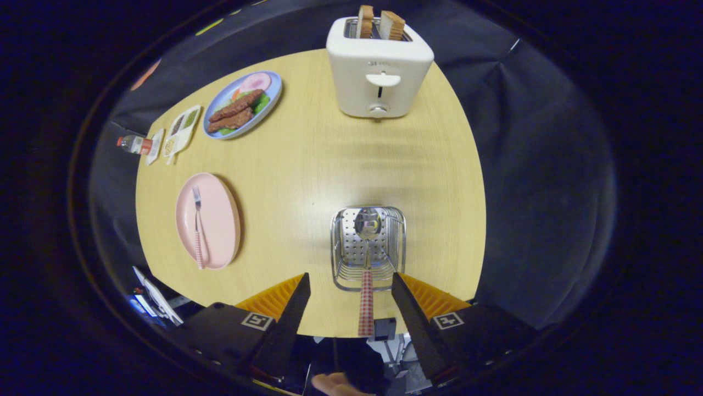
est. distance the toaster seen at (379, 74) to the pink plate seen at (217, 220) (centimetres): 38.1
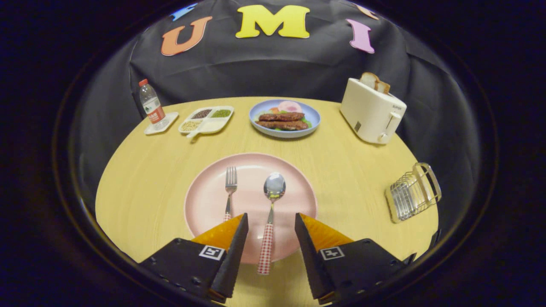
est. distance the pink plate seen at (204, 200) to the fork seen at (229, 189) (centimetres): 4.9
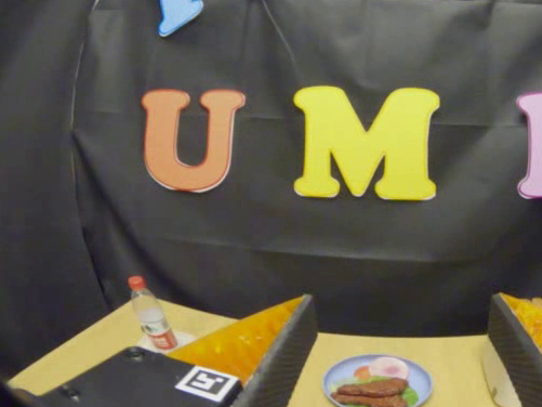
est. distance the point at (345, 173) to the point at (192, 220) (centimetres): 44.5
